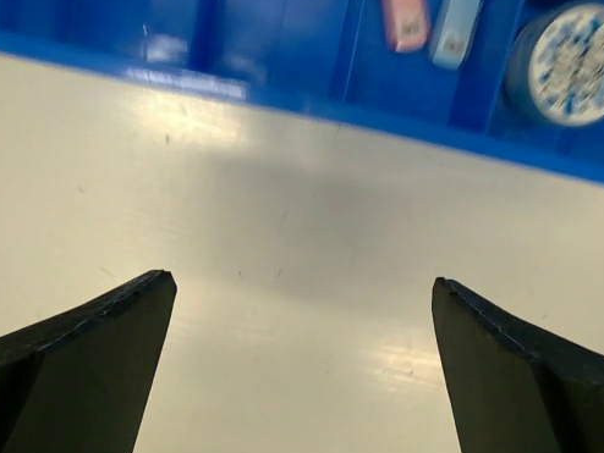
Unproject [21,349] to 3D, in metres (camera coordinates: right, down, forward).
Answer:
(-0.050, 0.022, 0.086)

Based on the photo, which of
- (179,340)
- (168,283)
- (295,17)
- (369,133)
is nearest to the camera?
(168,283)

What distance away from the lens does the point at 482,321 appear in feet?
0.336

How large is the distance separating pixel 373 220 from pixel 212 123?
12.5 centimetres

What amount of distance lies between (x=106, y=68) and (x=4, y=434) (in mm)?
185

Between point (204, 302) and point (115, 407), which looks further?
point (204, 302)

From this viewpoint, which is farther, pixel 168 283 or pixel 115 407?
pixel 168 283

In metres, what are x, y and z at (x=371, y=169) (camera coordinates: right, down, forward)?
(0.047, -0.039, 0.324)

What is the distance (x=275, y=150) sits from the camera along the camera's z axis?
317mm

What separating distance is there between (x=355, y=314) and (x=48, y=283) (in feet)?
0.693

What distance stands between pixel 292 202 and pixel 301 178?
0.017 m

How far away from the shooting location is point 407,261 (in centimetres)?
34.1

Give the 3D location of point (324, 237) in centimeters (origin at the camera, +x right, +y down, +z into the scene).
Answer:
(1.6, 0.8, 33.3)

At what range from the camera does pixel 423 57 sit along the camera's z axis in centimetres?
30.7

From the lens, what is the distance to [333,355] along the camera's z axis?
35.2cm

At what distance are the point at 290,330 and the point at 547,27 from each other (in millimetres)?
245

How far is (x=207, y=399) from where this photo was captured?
35.3cm

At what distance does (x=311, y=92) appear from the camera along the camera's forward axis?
1.006ft

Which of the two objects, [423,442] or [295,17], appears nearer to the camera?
[295,17]

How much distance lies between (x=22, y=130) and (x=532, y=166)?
302mm

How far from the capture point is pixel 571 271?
351 mm

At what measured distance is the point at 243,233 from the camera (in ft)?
1.076

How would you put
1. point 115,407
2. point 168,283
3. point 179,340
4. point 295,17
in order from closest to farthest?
point 115,407 < point 168,283 < point 295,17 < point 179,340
